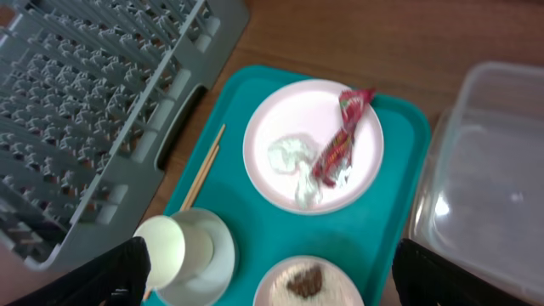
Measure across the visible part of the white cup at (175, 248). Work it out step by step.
Actual span ≈ 7.0 cm
Opposite edges: (168, 216), (182, 279)
Span in the image = sqrt((182 - 168)^2 + (279 - 216)^2) = 65 px
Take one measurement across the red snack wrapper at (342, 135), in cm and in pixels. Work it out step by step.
Actual span ≈ 12.6 cm
Opposite edges: (324, 183), (360, 90)
Span in the image = sqrt((360 - 324)^2 + (183 - 90)^2) = 100 px
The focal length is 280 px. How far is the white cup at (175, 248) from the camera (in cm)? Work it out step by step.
Depth = focal length * actual span / span in the image = 280 * 7.0 / 65 = 30.2 cm
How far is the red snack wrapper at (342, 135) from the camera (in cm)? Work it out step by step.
Depth = focal length * actual span / span in the image = 280 * 12.6 / 100 = 35.3 cm
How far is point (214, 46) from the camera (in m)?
0.437
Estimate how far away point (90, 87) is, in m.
0.523
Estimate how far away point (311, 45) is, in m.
0.437
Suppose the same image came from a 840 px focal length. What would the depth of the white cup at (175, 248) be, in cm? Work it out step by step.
Depth = focal length * actual span / span in the image = 840 * 7.0 / 65 = 90.5 cm
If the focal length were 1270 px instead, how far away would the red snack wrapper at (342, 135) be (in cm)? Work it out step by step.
Depth = focal length * actual span / span in the image = 1270 * 12.6 / 100 = 160.0 cm
